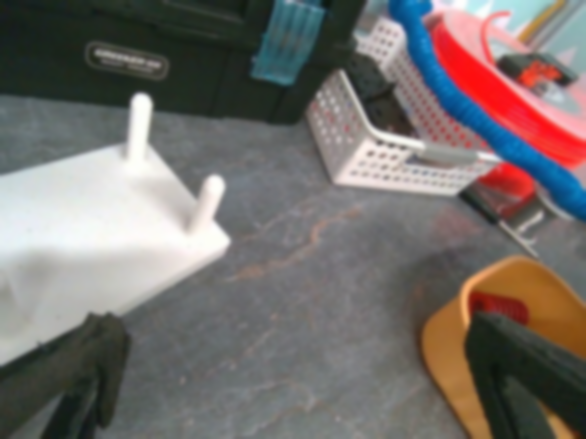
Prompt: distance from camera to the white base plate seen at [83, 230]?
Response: 232 millimetres.

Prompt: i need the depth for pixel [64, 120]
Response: 298 millimetres.

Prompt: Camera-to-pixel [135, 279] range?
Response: 227 millimetres.

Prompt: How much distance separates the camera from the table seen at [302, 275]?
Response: 298 millimetres.

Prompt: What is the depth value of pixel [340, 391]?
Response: 250 millimetres.

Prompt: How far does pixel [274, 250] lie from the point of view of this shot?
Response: 303 millimetres.

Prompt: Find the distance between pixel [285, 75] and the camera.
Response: 334 millimetres.

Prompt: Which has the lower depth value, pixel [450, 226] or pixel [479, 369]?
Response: Pixel [479, 369].

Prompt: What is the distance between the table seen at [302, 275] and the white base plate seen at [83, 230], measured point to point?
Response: 163 millimetres.

